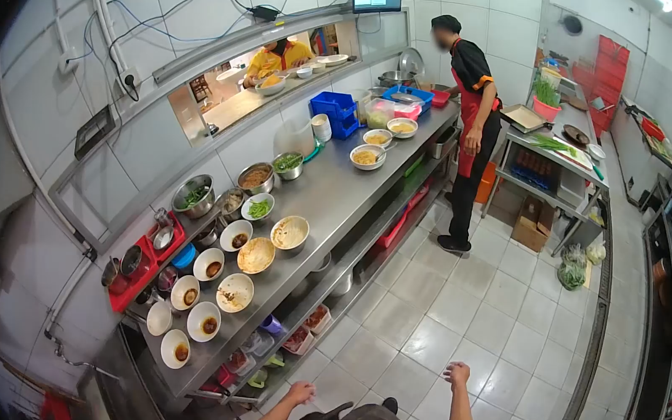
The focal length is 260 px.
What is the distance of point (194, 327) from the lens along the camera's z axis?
29.77 inches

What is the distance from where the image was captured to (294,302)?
1147 millimetres

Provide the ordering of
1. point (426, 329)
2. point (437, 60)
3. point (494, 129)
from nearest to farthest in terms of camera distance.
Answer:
point (494, 129) → point (426, 329) → point (437, 60)

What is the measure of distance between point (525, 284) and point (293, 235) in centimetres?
161.9

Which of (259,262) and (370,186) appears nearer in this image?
(259,262)

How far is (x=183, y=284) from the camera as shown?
89.8 centimetres

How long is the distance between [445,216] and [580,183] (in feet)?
3.447

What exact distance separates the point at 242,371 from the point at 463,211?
1.522 metres

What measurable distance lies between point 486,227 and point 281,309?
163.5 cm

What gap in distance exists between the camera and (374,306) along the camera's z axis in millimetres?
1589

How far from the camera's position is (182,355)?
2.297 ft

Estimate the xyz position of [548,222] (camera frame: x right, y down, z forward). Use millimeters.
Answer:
(1608, 69, 1480)

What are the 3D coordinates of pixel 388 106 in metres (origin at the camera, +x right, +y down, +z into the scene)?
(0.298, -0.610, 1.411)

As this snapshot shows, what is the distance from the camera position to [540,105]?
1304mm

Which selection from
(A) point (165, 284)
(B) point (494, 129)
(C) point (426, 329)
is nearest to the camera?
(A) point (165, 284)

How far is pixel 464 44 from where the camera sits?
40.19 inches

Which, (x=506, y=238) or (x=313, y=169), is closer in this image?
(x=313, y=169)

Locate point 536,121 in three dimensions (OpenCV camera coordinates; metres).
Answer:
(1.320, -0.627, 1.277)

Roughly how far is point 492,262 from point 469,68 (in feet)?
4.306

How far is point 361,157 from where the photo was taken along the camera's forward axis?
3.974ft

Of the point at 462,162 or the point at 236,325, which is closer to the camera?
the point at 236,325

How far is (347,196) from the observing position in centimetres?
118.7

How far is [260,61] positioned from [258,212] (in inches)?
45.19
